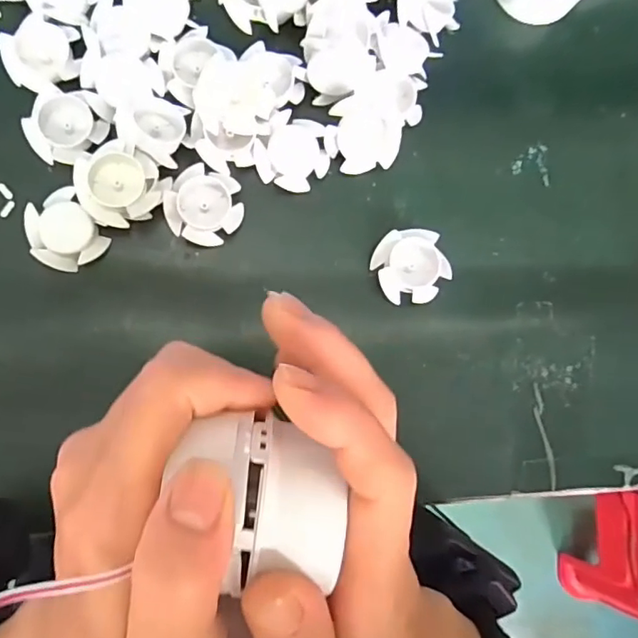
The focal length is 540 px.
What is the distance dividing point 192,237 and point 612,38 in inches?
10.99

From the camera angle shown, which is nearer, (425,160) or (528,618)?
(425,160)

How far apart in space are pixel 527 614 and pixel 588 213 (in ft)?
3.279

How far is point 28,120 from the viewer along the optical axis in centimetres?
26.8

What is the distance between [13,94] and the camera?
27.4 centimetres

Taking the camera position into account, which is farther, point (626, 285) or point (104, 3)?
point (626, 285)

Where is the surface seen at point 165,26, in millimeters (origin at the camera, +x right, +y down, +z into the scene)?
(-83, -157, 285)

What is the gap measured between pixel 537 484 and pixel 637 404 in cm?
7.7

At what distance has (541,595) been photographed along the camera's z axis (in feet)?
3.542

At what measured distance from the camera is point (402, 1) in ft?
0.988

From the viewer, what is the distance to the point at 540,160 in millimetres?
331

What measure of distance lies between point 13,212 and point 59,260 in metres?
0.038

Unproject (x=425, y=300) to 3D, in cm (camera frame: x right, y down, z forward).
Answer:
(5.8, -1.1, 30.7)

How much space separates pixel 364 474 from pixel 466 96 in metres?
0.256

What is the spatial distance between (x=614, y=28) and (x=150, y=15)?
0.274m

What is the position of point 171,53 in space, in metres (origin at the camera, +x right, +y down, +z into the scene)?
(-0.080, -0.144, 0.287)

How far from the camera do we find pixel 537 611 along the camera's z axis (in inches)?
42.43

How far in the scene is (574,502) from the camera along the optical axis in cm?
109.9

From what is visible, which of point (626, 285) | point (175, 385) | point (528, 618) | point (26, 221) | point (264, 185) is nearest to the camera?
point (175, 385)

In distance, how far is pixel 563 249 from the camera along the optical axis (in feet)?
1.084

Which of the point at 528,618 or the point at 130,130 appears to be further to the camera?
the point at 528,618

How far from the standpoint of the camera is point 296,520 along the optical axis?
147 millimetres

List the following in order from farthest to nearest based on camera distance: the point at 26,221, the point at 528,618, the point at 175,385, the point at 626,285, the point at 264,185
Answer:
the point at 528,618 → the point at 626,285 → the point at 264,185 → the point at 26,221 → the point at 175,385
